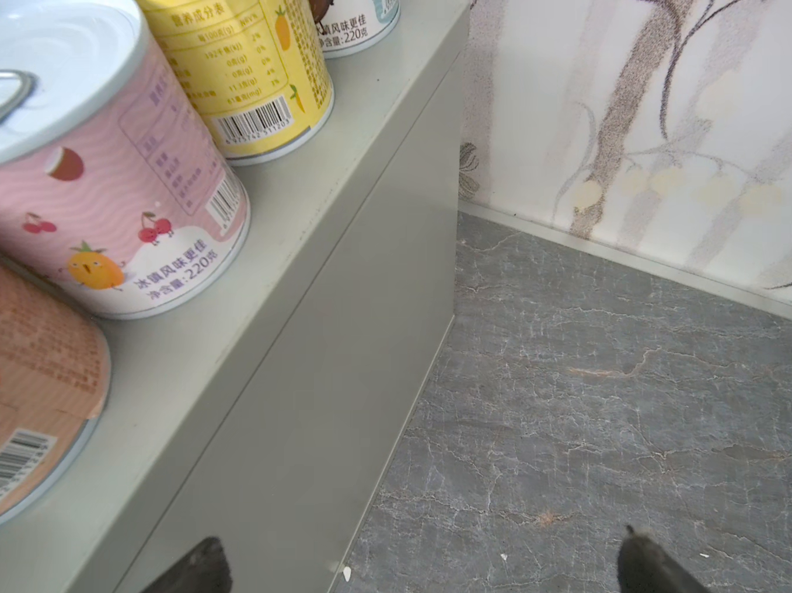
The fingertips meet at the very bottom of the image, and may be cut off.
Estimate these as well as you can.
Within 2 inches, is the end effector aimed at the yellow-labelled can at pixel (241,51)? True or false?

False

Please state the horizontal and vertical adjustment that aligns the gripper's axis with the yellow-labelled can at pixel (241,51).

2.4 inches to the left, 4.3 inches up

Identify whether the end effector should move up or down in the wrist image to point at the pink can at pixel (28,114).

Up

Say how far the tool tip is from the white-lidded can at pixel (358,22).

8.5 inches

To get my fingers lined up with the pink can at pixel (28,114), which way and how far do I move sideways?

3.8 inches to the left

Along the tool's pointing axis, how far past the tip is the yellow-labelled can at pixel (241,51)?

4.0 inches

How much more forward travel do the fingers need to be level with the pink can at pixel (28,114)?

1.9 inches

